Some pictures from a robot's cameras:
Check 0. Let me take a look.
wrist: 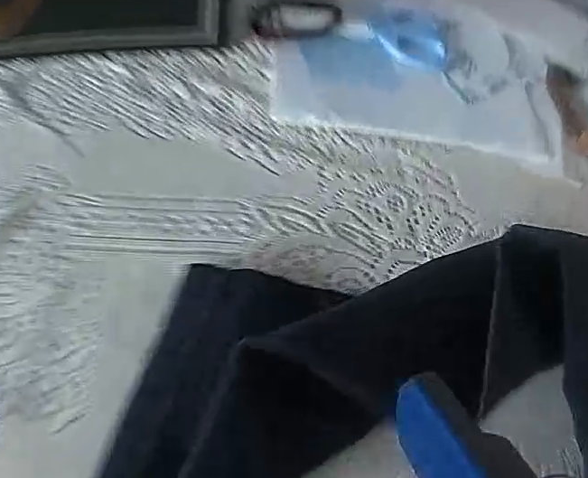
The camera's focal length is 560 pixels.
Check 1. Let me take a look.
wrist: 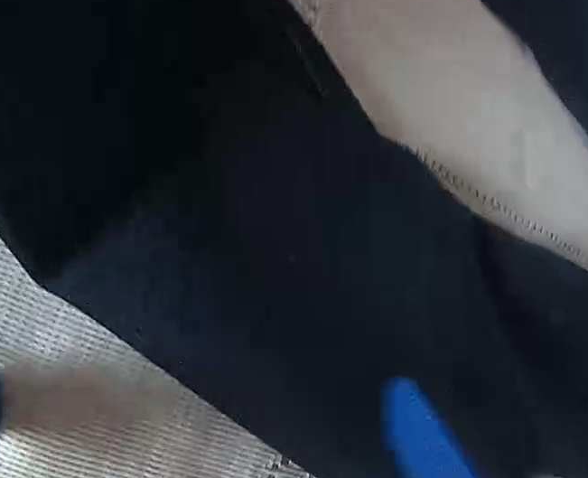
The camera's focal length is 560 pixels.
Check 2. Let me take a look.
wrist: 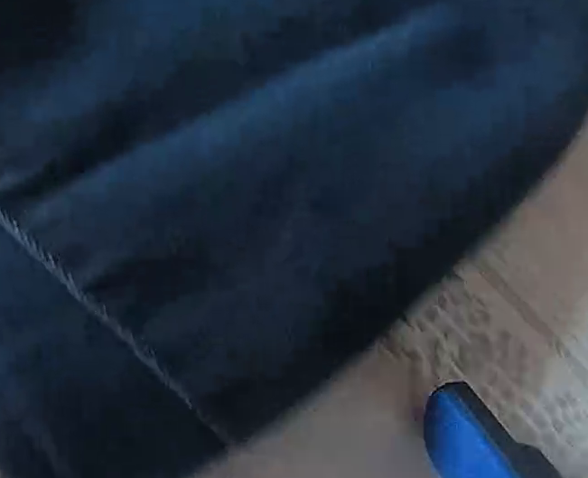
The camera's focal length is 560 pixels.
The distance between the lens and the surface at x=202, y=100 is 12.3 cm.
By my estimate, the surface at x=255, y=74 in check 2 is 12.8 cm from the camera.
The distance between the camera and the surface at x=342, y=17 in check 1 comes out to 16.2 cm.
